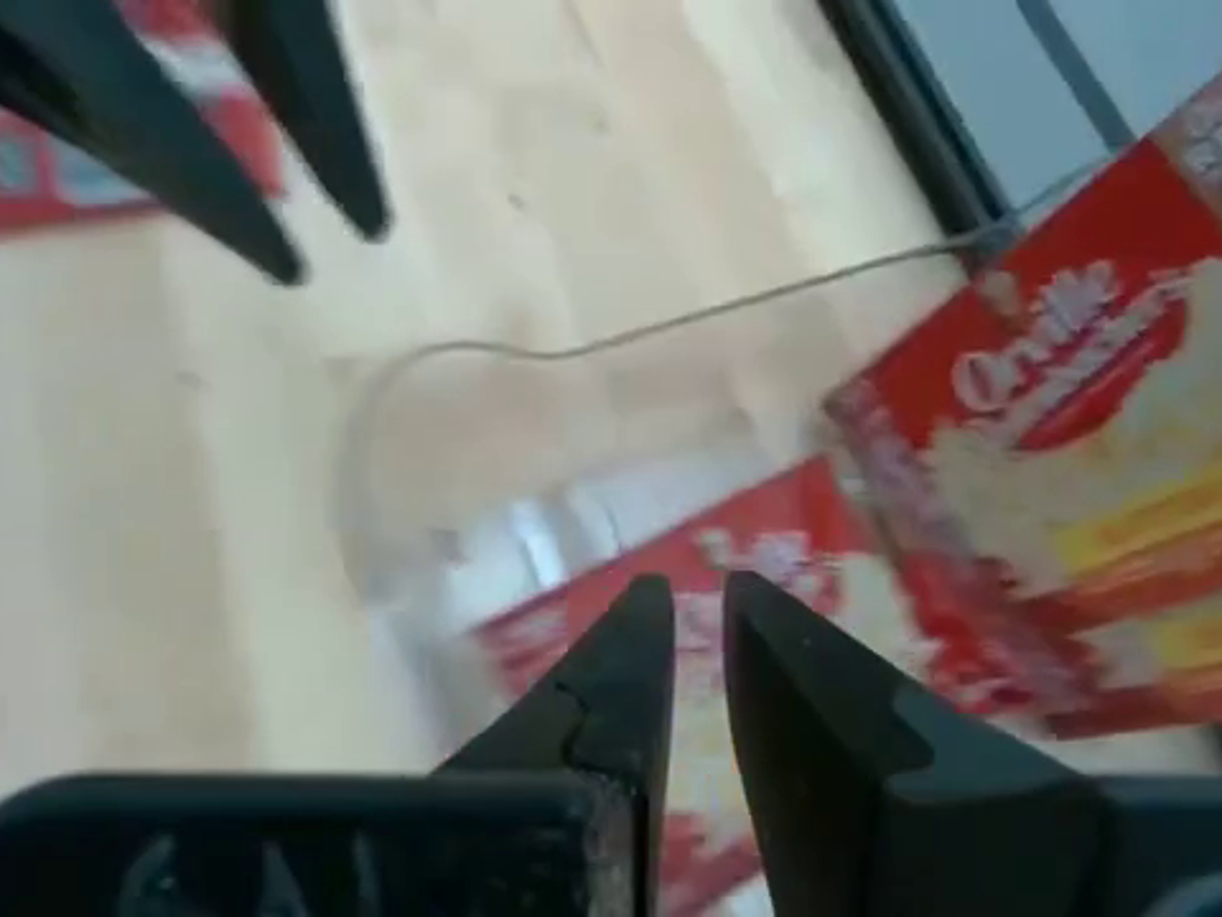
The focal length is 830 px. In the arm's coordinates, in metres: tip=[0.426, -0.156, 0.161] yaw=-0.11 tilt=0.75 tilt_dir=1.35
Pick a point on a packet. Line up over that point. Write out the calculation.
Packet: pixel (1131, 431)
Going straight down, the gripper lands at: (592, 716)
Offset right in the picture ≈ 0.127 m
Offset up in the picture ≈ 0.061 m
Picture right, in the arm's axes = (cos(yaw), sin(yaw)) = (cos(-0.11), sin(-0.11)) = (0.994, -0.110)
Picture up, in the arm's axes = (-sin(yaw), cos(yaw)) = (0.110, 0.994)
Move = offset right * picture right + offset up * picture up = 0.127 * (0.994, -0.110) + 0.061 * (0.110, 0.994) = (0.133, 0.047) m
Target = tip + move = (0.426, -0.156) + (0.133, 0.047) = (0.559, -0.109) m
Length of the move = sqrt(0.133^2 + 0.047^2) = 0.141 m
Already lined up (within 0.02 m)? 0.141 >= 0.02, so no
